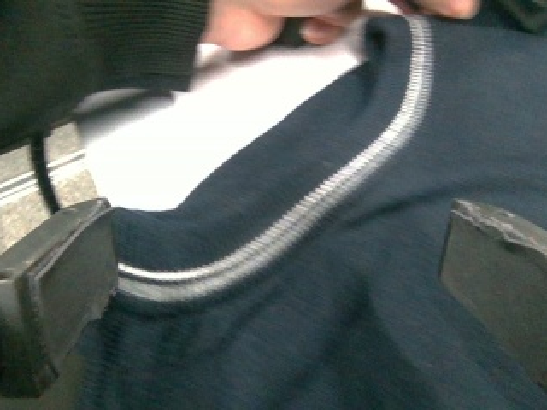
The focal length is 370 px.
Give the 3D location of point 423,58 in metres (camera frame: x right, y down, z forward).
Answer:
(0.072, -0.071, 0.185)

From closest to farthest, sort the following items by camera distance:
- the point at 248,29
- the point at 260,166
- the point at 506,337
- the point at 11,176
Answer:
1. the point at 506,337
2. the point at 260,166
3. the point at 248,29
4. the point at 11,176

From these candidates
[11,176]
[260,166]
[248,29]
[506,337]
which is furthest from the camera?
[11,176]

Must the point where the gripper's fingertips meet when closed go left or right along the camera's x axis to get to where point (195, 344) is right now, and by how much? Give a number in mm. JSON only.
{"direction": "left", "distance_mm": 25}

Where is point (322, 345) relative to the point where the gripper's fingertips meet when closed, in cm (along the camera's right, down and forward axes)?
(1.4, 3.6, 0.1)

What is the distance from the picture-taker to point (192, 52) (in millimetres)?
182

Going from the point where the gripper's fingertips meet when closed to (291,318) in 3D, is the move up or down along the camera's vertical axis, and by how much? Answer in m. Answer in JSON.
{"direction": "down", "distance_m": 0.030}

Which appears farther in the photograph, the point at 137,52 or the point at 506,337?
the point at 137,52

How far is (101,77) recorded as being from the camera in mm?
166

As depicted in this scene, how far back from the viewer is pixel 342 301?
0.122m

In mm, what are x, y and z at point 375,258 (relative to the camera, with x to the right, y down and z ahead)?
(35, 19, 132)

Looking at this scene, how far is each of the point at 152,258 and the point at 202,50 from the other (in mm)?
149

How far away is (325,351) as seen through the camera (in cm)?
11.3

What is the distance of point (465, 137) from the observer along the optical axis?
16.3cm

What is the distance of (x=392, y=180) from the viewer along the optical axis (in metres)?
0.149

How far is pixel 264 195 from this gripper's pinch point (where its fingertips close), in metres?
0.032

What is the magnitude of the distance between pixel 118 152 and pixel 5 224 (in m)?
1.013

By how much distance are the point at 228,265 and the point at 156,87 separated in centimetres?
11.1

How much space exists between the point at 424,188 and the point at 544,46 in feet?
0.370

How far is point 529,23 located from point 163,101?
193 mm

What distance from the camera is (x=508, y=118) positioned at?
169 mm

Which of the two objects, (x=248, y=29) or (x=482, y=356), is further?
(x=248, y=29)

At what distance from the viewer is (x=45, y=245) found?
0.068 metres

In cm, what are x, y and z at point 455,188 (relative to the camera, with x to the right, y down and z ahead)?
(7.0, -0.6, 14.9)

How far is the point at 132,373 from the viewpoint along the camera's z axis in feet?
0.366

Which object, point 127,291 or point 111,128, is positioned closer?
point 127,291

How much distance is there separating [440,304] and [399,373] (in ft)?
0.088
